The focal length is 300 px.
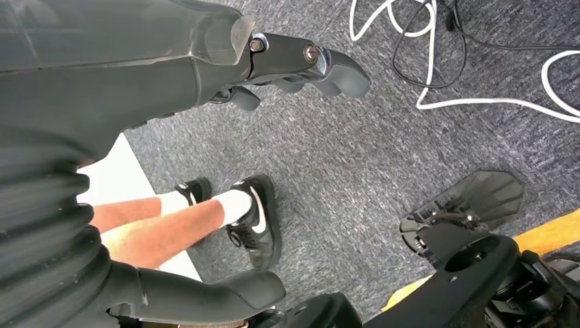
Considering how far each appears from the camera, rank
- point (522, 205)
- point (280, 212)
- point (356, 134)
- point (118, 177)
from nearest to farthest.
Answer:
point (522, 205) < point (356, 134) < point (280, 212) < point (118, 177)

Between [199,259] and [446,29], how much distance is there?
1083 mm

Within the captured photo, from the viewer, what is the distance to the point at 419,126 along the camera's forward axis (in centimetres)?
58.9

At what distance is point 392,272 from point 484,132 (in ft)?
1.192

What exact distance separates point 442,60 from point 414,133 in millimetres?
144

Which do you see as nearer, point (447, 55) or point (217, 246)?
point (447, 55)

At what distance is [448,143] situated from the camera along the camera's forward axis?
56.4cm

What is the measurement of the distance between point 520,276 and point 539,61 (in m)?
0.432

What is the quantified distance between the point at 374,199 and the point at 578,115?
0.372m

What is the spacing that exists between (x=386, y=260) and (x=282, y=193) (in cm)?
32.2

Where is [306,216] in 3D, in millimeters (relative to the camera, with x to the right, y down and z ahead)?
(43, 137, 806)

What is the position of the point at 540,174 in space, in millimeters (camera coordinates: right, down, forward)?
(418, 15, 489)

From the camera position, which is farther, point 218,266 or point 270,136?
point 218,266

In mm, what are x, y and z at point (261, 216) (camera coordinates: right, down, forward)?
(-80, 143, 828)

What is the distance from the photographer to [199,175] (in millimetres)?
1057

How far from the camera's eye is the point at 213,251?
42.78 inches

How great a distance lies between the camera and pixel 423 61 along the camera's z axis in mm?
565

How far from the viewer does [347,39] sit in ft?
2.118

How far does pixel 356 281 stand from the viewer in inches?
29.45

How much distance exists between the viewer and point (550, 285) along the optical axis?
182 mm

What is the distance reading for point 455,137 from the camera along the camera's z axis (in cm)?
55.5

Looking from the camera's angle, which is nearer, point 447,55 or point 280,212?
point 447,55

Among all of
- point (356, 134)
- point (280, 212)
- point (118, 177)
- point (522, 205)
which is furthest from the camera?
point (118, 177)
